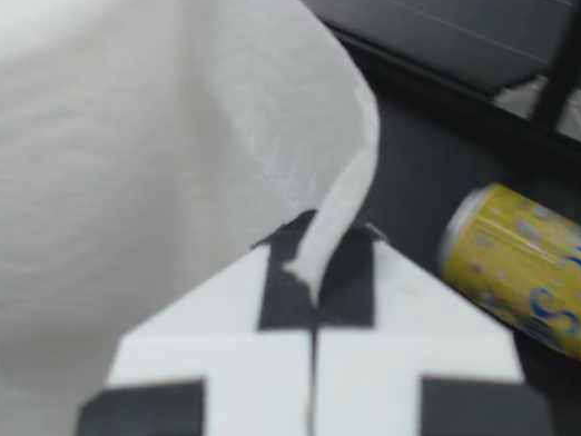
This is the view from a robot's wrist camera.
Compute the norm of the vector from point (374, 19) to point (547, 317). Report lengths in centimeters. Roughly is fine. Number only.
32
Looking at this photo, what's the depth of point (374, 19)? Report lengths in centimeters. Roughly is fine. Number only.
60
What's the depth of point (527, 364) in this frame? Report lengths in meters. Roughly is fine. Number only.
0.39
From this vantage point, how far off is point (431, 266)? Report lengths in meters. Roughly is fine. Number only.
0.44
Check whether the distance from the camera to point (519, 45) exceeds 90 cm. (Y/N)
N.
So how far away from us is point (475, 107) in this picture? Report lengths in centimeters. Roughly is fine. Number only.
55
